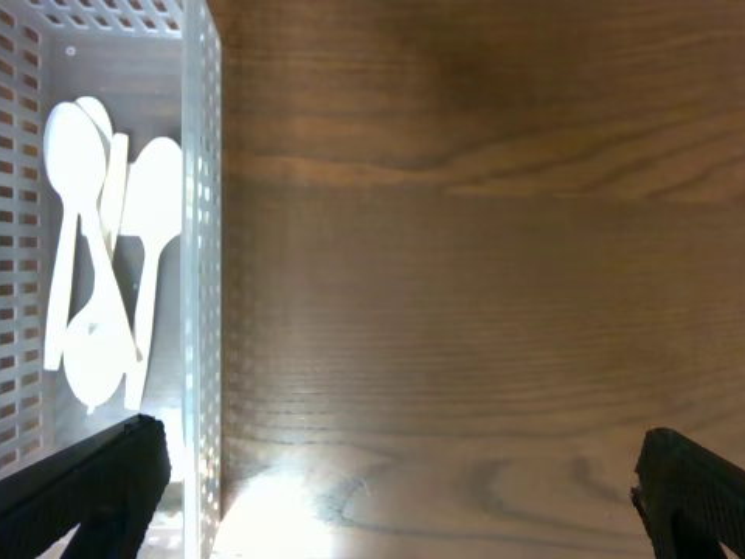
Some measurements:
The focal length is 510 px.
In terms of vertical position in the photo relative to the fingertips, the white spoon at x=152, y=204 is further up.
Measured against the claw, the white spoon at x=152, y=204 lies left.
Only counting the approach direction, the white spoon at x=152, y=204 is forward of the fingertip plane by 22.9 cm.
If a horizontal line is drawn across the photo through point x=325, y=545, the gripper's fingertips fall above it.
